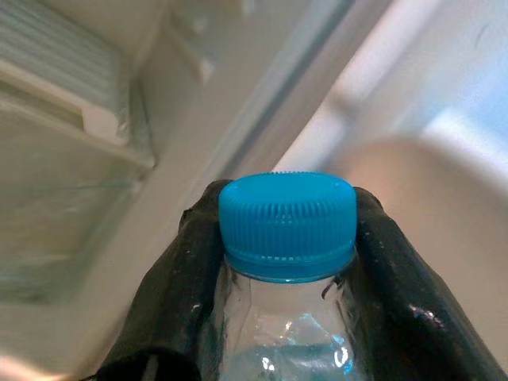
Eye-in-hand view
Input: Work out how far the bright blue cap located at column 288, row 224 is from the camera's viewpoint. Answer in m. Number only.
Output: 0.062
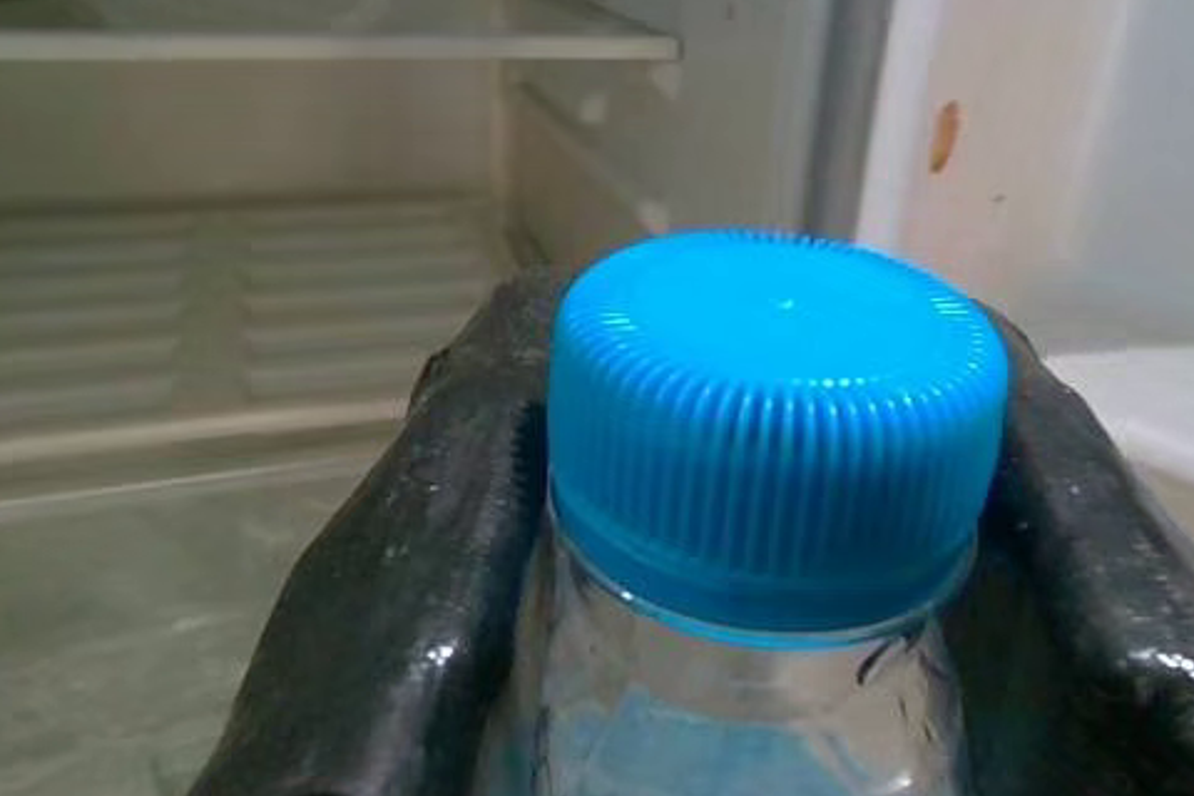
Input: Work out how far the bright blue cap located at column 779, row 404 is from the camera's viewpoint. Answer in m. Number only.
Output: 0.058
